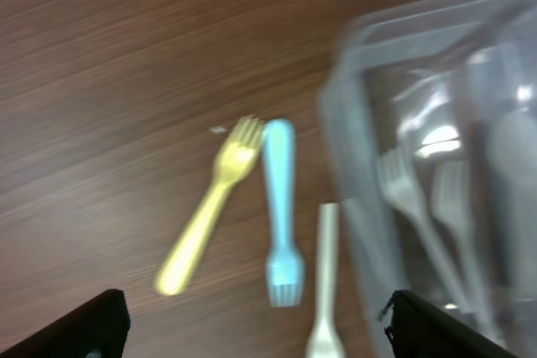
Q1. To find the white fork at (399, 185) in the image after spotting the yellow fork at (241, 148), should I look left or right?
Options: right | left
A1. right

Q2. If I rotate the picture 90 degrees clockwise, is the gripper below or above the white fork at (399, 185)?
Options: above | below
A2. above

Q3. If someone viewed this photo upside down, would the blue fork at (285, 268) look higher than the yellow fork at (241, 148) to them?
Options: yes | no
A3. yes

